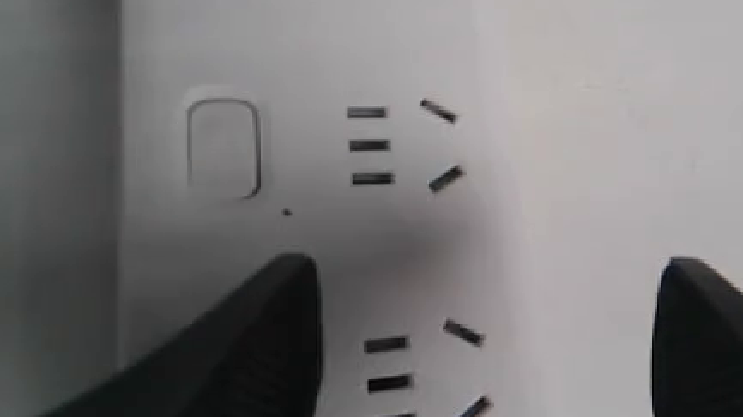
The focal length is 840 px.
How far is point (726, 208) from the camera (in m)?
0.224
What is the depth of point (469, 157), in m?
0.164
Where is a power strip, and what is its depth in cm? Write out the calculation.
Position in the image: (306, 107)
Edges: (123, 188), (496, 138)
Apparent size = sqrt((496 - 123)^2 + (188 - 138)^2) = 376 px
Actual size: about 6.8 cm
Distance from the camera = focal length * actual size / apparent size = 840 * 6.8 / 376 = 15.2 cm
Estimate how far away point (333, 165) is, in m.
0.154
